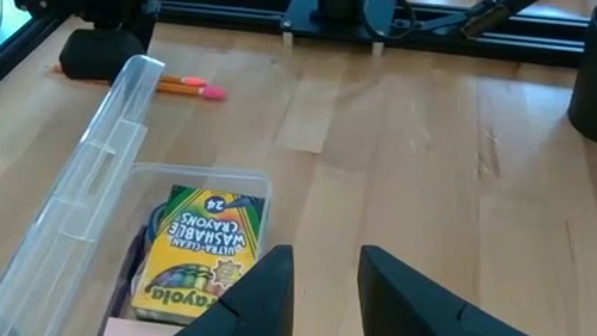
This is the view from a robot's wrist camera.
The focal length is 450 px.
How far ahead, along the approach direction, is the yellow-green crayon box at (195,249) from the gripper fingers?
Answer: 7.1 inches
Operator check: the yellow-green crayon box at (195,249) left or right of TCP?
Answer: left
